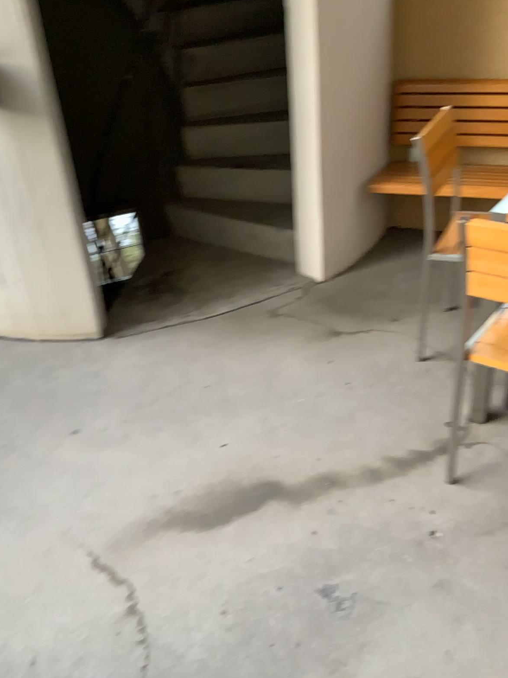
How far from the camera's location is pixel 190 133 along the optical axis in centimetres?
399

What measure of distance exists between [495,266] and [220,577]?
1.07m

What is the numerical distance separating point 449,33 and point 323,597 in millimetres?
2681

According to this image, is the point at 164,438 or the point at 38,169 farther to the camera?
the point at 38,169

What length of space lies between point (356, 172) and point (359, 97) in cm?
35

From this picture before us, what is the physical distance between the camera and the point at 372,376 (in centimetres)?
263

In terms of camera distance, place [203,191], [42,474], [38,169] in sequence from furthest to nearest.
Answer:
[203,191]
[38,169]
[42,474]

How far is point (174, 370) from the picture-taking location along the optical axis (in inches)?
109

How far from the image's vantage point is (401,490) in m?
2.10

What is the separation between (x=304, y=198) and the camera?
3194mm

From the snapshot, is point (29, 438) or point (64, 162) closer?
point (29, 438)

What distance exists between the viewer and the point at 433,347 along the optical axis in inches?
109

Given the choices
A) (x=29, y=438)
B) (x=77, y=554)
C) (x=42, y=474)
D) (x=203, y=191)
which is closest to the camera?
(x=77, y=554)

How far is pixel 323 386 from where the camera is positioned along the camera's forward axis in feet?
8.54

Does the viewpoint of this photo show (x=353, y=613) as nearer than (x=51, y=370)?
Yes

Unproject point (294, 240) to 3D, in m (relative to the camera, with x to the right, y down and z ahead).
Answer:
(0.20, -0.47, 3.34)

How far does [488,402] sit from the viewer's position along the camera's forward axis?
2.41 metres

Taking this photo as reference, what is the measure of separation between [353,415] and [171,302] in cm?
124

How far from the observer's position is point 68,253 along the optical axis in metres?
2.83

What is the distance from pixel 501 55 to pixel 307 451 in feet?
7.02

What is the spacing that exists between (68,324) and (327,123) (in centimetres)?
146

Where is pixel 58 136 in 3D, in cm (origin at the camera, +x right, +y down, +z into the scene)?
(-75, -77, 263)

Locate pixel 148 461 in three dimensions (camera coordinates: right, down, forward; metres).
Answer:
(-0.35, 0.41, 2.29)
